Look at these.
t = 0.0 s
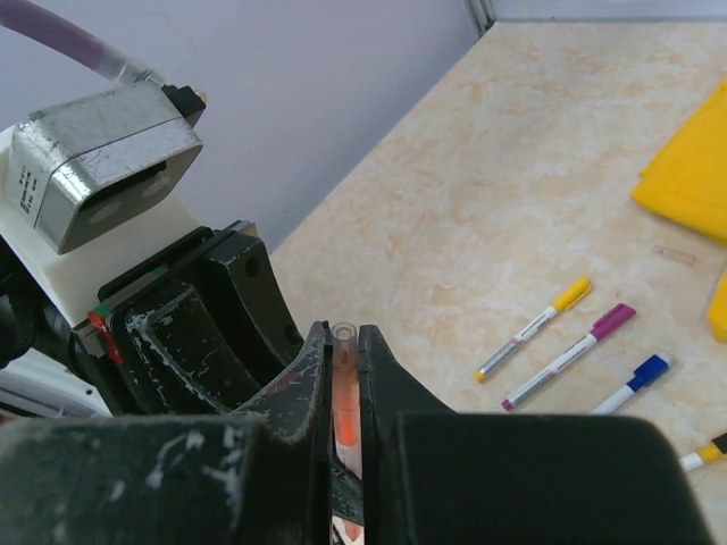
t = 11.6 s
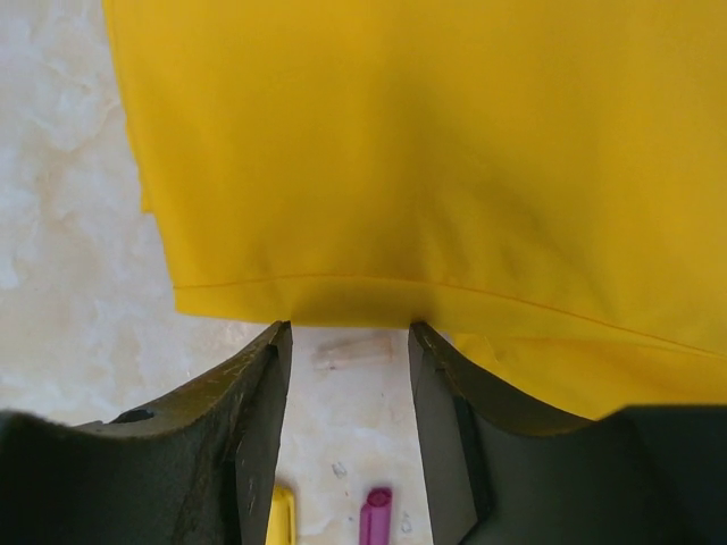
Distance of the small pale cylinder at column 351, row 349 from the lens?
about 19 centimeters
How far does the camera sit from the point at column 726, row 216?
about 11 centimeters
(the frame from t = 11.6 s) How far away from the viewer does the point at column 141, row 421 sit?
about 7 centimeters
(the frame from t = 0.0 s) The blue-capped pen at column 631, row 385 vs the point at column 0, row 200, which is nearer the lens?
the point at column 0, row 200
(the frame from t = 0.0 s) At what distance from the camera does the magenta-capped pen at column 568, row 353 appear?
about 39 centimeters
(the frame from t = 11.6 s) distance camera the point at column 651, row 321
about 12 centimeters
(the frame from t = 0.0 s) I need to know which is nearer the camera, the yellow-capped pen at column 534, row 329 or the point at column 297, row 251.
the yellow-capped pen at column 534, row 329
